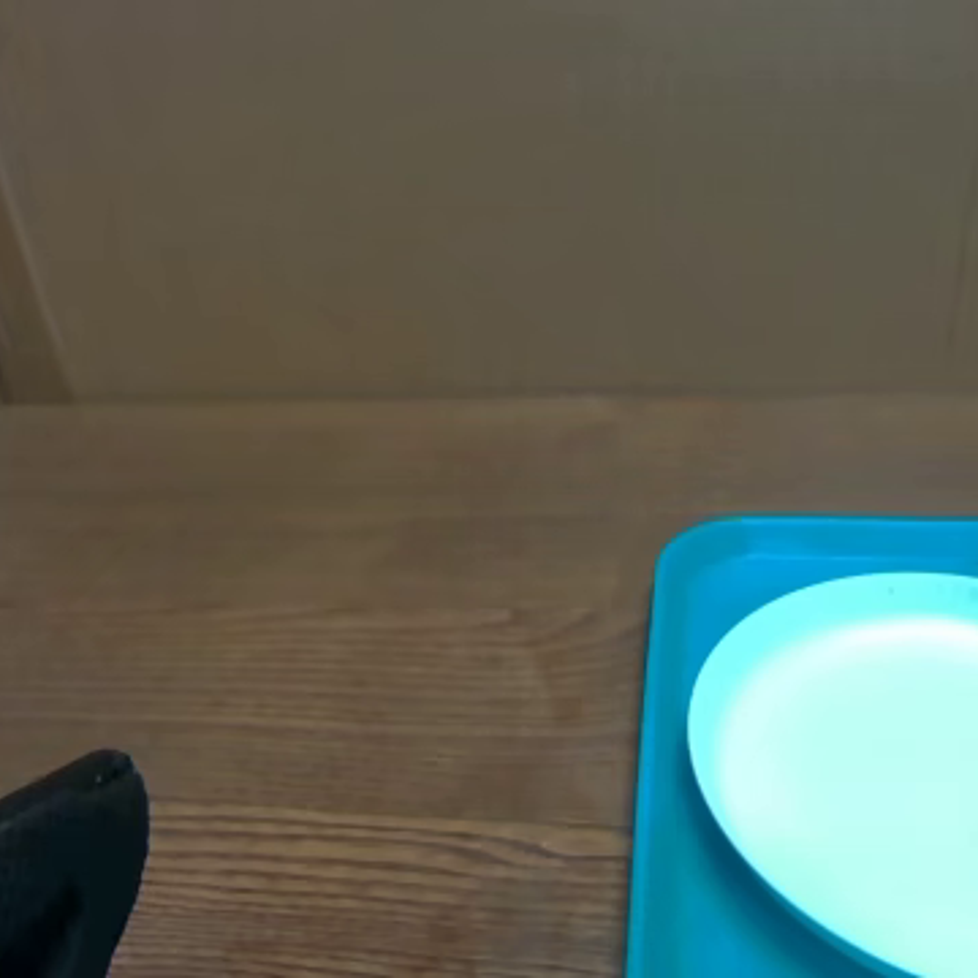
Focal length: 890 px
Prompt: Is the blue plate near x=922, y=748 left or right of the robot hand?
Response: right

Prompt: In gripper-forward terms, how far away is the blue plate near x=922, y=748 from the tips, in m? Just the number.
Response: 0.171

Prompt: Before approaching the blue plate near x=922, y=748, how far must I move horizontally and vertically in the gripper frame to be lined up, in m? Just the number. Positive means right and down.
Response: (0.126, 0.149)

